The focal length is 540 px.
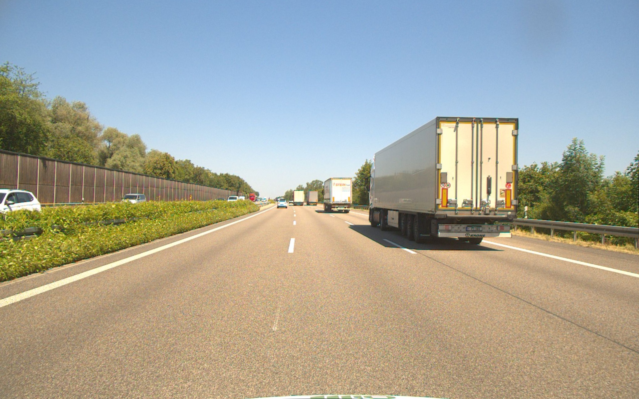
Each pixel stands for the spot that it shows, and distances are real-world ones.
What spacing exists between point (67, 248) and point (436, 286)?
8.80m

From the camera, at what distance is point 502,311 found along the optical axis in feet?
24.7

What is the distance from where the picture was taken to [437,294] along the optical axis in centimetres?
890

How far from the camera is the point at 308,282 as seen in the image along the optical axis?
1005cm

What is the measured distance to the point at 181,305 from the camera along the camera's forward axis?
7774mm

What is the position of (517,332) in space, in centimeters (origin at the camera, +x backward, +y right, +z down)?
(-634, 228, 153)

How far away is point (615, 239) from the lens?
21.4m

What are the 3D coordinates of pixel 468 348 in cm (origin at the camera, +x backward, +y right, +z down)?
(-561, 150, 151)

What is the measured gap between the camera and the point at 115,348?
5.56 metres

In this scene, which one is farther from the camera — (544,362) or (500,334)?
(500,334)

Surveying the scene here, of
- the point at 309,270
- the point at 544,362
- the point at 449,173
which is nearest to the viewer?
the point at 544,362

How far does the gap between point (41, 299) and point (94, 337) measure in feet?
9.55

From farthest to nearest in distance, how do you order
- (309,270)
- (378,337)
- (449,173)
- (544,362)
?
(449,173) → (309,270) → (378,337) → (544,362)

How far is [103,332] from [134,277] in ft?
14.7

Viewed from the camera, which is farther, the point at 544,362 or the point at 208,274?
the point at 208,274

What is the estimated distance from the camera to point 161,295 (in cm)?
870

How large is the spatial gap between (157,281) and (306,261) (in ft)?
14.3

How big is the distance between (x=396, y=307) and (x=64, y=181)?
206 ft

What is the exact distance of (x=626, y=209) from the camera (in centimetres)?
2276

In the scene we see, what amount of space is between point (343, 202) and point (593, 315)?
55.4m

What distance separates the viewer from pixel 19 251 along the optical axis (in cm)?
1123

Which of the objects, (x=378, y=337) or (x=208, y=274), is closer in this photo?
(x=378, y=337)

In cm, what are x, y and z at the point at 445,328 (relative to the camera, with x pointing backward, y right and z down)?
(-651, 146, 153)
